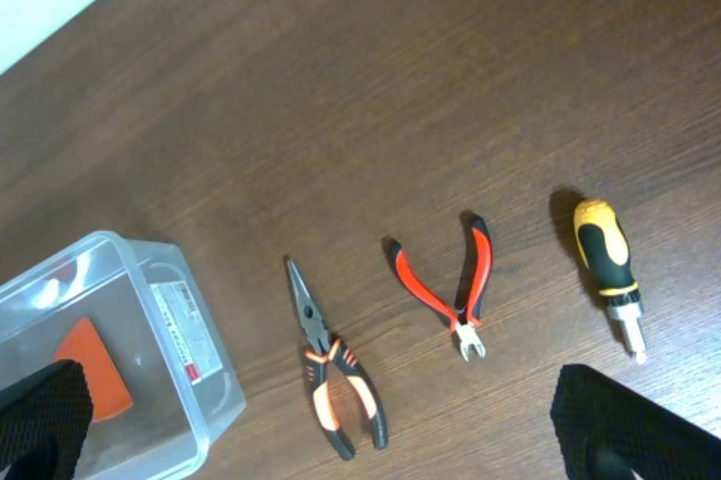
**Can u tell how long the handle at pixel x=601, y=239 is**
roughly 71 mm

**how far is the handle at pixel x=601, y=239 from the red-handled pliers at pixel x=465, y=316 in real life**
roughly 110 mm

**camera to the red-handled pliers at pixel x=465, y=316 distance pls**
roughly 370 mm

